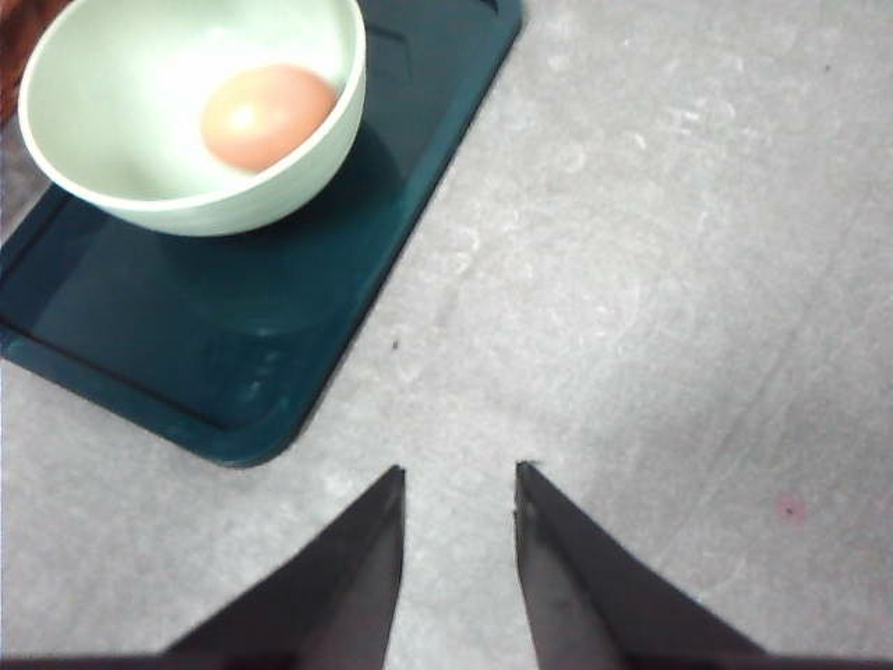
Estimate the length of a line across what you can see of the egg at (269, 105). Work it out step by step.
True size ~ 5.1 cm
Edge pixels: (219, 156), (306, 69)
Size in pixels = sqrt((306 - 219)**2 + (156 - 69)**2) = 123 px
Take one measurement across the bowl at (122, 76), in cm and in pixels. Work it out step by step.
True size ~ 11.7 cm
Edge pixels: (20, 117), (359, 117)
Size in pixels = 359 - 20 = 339 px
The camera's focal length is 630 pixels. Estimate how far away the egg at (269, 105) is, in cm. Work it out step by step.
Depth = focal length * true size / size in pixels = 630 * 5.1 / 123 = 26.1 cm
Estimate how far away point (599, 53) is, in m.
0.307
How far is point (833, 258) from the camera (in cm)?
25.9
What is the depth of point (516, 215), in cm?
27.8
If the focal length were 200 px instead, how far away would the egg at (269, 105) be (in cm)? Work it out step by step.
Depth = focal length * true size / size in pixels = 200 * 5.1 / 123 = 8.3 cm
